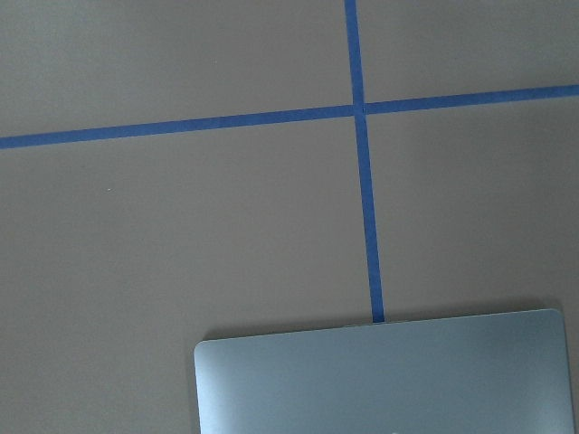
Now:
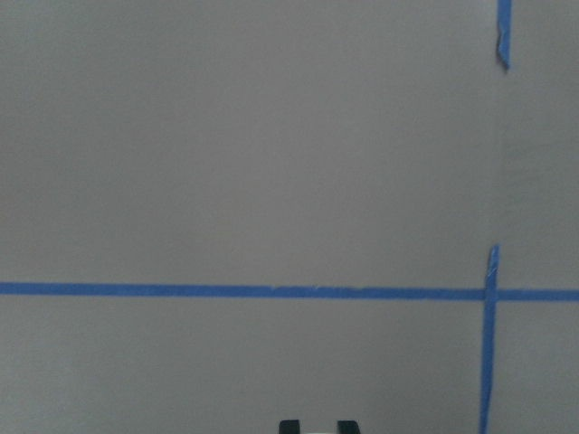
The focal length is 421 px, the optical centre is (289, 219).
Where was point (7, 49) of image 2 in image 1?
out of view
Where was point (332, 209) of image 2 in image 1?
out of view
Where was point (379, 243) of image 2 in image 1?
out of view
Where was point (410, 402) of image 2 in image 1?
out of view
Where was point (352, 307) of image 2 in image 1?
out of view
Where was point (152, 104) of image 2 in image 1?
out of view
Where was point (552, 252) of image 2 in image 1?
out of view
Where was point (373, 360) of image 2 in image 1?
out of view
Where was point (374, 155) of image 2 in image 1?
out of view
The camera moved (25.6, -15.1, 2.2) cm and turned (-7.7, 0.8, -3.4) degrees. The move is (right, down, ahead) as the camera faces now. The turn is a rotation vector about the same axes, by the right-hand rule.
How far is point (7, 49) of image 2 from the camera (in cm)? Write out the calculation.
Match in image 1: out of view, so can't triangulate
Depth by eye ≈ 31.0 cm
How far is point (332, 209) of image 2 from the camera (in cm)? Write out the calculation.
Match in image 1: out of view, so can't triangulate
Depth by eye ≈ 31.9 cm
